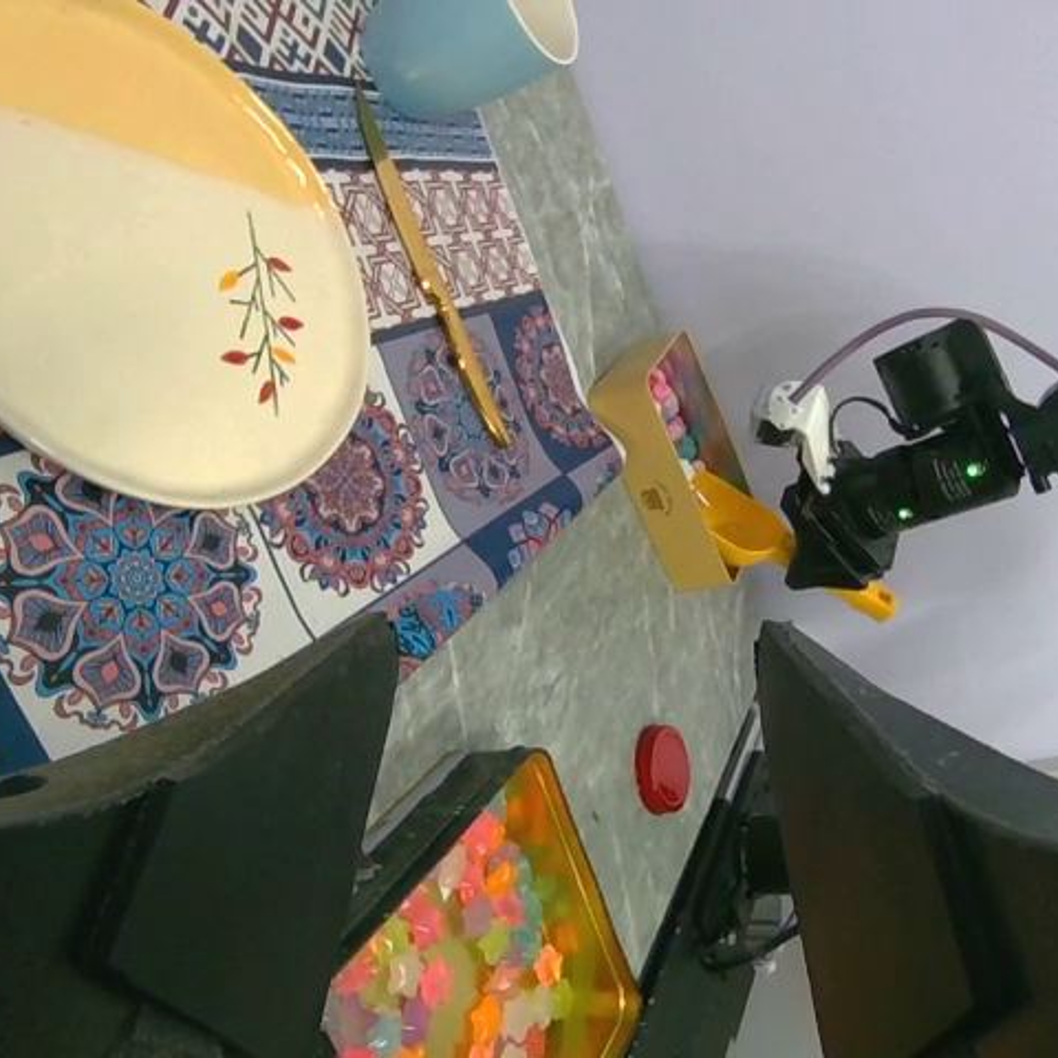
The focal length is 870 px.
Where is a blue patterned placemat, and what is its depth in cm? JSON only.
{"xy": [76, 611], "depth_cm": 29.6}
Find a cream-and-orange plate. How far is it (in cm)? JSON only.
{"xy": [135, 287], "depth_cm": 33.0}
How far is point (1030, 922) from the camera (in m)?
0.053
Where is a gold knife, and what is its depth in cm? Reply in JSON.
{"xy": [400, 208], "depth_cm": 48.5}
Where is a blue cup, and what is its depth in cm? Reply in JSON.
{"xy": [444, 56], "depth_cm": 46.2}
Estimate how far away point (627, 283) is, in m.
0.744
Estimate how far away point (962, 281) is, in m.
0.728
